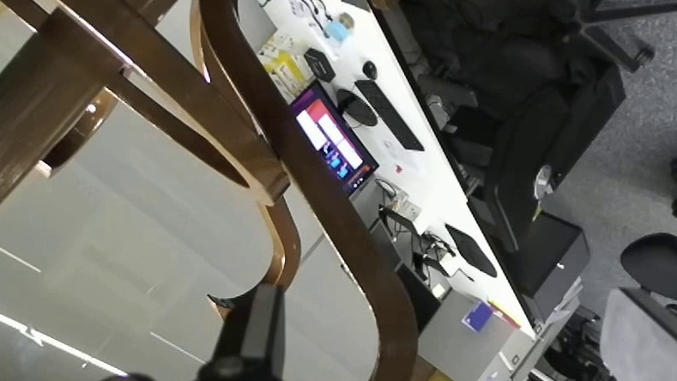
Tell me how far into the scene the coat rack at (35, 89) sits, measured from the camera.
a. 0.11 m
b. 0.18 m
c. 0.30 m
c

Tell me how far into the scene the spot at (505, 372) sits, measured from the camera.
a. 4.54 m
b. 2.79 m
a

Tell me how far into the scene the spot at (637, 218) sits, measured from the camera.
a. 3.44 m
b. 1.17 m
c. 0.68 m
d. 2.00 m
a

